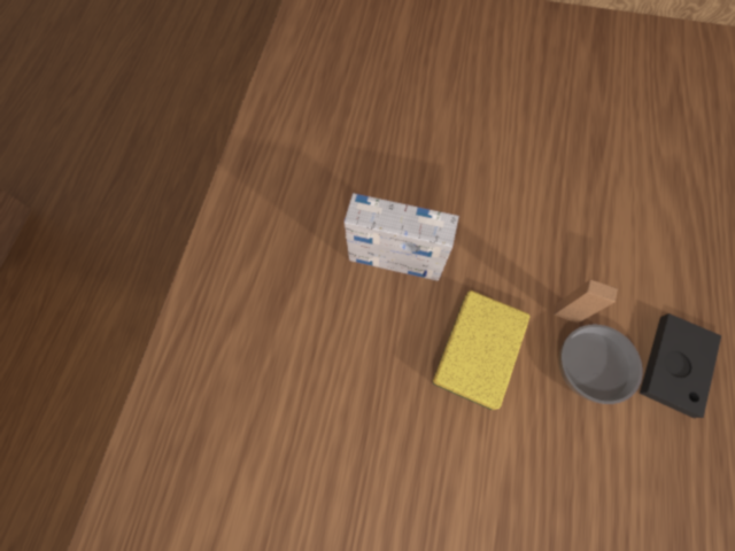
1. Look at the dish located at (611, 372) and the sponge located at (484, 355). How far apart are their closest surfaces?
1.8in
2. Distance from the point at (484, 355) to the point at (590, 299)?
4.9in
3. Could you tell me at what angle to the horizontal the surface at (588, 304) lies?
90°
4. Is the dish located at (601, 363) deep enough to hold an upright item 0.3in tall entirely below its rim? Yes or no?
Yes
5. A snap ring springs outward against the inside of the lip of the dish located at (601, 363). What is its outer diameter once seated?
3.2in
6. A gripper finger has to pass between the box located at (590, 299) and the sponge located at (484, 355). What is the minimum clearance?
1.5in
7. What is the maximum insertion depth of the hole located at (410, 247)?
0.3in
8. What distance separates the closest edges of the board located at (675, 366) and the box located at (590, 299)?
3.4in
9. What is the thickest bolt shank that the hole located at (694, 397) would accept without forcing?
0.4in
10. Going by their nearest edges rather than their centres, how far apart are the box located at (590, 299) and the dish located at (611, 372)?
0.3in
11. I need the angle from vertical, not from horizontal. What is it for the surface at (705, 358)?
90°
